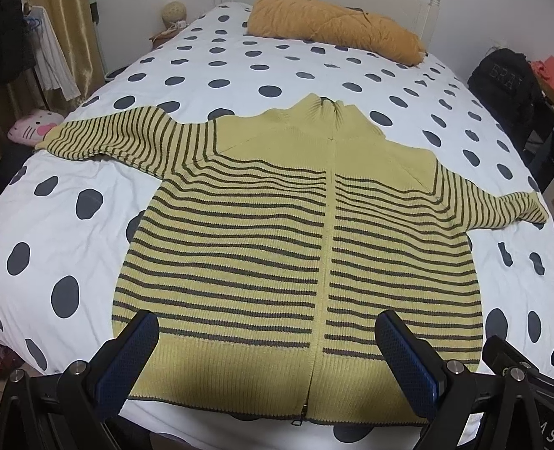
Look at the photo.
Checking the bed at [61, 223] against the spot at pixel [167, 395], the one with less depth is the spot at pixel [167, 395].
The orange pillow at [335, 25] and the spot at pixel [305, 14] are 0.146 m apart.
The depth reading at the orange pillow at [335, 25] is 0.893 m.
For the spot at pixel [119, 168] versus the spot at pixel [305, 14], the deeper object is the spot at pixel [305, 14].
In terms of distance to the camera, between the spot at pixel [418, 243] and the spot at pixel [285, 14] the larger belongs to the spot at pixel [285, 14].
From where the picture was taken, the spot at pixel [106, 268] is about 0.302 m away.
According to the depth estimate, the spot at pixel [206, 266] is 0.314 m from the camera.
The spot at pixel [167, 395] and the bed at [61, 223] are 0.330 m apart.
